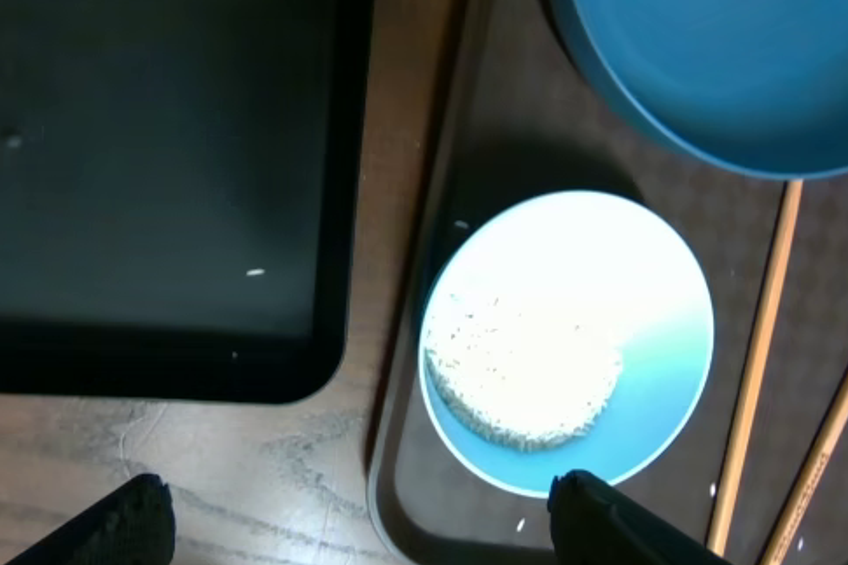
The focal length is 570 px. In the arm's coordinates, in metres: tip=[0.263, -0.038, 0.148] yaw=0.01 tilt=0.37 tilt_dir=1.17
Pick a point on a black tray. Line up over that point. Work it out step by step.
Black tray: pixel (79, 154)
Where the gripper would land: (299, 337)
Error right in the image: about -0.087 m
Error up in the image: about 0.075 m
Image right, in the arm's axes = (cos(yaw), sin(yaw)) = (cos(0.01), sin(0.01)) = (1.000, 0.010)
Image up, in the arm's axes = (-sin(yaw), cos(yaw)) = (-0.010, 1.000)
Move = error right * image right + error up * image up = -0.087 * (1.000, 0.010) + 0.075 * (-0.010, 1.000) = (-0.088, 0.074) m
New position = tip + move = (0.263, -0.038) + (-0.088, 0.074) = (0.175, 0.036) m
Length of the move = sqrt((-0.088)^2 + 0.074^2) = 0.115 m
Lined up before moving (within 0.02 m)? 0.115 >= 0.02, so no
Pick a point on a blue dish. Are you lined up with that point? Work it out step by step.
Blue dish: pixel (759, 74)
Where the gripper would land: (299, 337)
Error right in the image: about 0.211 m
Error up in the image: about 0.121 m
Image right, in the arm's axes = (cos(yaw), sin(yaw)) = (cos(0.01), sin(0.01)) = (1.000, 0.010)
Image up, in the arm's axes = (-sin(yaw), cos(yaw)) = (-0.010, 1.000)
Move = error right * image right + error up * image up = 0.211 * (1.000, 0.010) + 0.121 * (-0.010, 1.000) = (0.210, 0.123) m
New position = tip + move = (0.263, -0.038) + (0.210, 0.123) = (0.473, 0.085) m
Length of the move = sqrt(0.210^2 + 0.123^2) = 0.243 m
Lined up (within 0.02 m)? 0.243 >= 0.02, so no
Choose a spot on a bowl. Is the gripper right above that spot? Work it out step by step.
Bowl: pixel (576, 249)
Where the gripper would land: (299, 337)
Error right in the image: about 0.115 m
Error up in the image: about 0.040 m
Image right, in the arm's axes = (cos(yaw), sin(yaw)) = (cos(0.01), sin(0.01)) = (1.000, 0.010)
Image up, in the arm's axes = (-sin(yaw), cos(yaw)) = (-0.010, 1.000)
Move = error right * image right + error up * image up = 0.115 * (1.000, 0.010) + 0.040 * (-0.010, 1.000) = (0.115, 0.041) m
New position = tip + move = (0.263, -0.038) + (0.115, 0.041) = (0.378, 0.003) m
Length of the move = sqrt(0.115^2 + 0.041^2) = 0.122 m
Lined up (within 0.02 m)? 0.122 >= 0.02, so no
